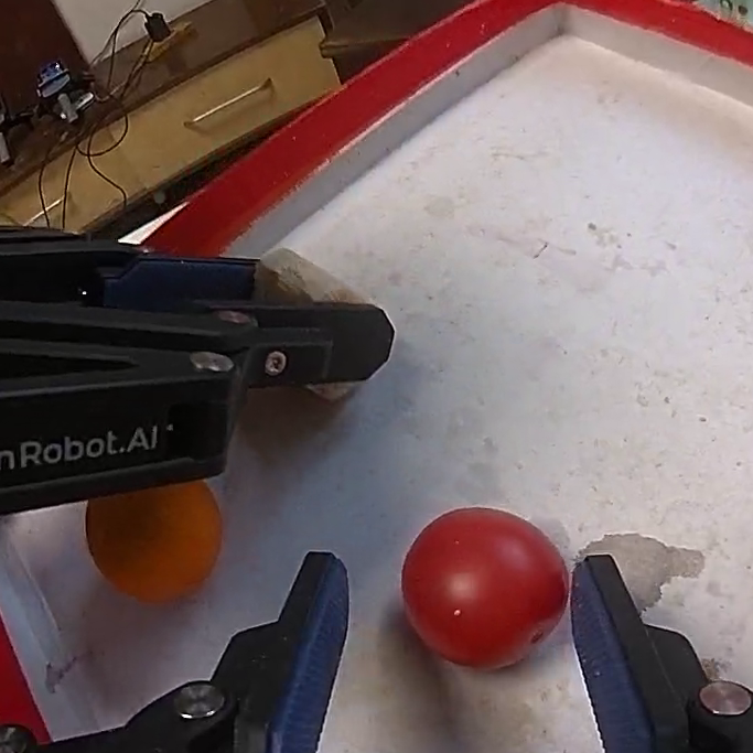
Operator: Would the red tomato located at 484,588 make it through a 70 mm-wide passage?
Robot: yes
Operator: what is distance of the red tomato located at 484,588 to the camera
Measure in millimetres.
Robot: about 122 mm
